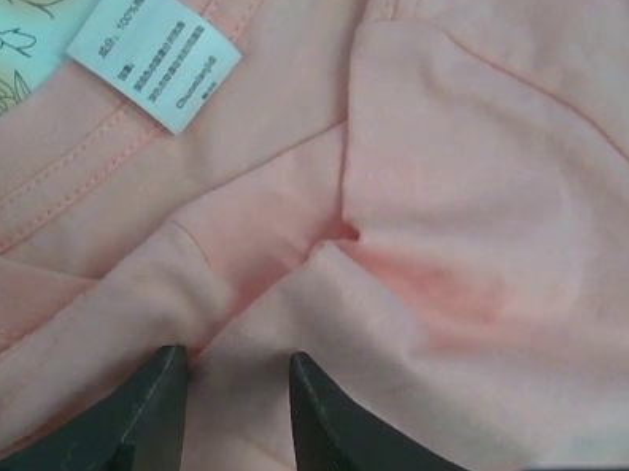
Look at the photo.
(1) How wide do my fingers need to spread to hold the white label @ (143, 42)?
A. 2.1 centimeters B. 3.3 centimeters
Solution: B. 3.3 centimeters
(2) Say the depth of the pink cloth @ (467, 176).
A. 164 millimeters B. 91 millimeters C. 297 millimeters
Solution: A. 164 millimeters
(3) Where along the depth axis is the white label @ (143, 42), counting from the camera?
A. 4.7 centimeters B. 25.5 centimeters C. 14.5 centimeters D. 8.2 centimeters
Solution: C. 14.5 centimeters
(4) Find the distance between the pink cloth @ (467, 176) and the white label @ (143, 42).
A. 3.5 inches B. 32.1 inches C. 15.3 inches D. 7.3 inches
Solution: A. 3.5 inches
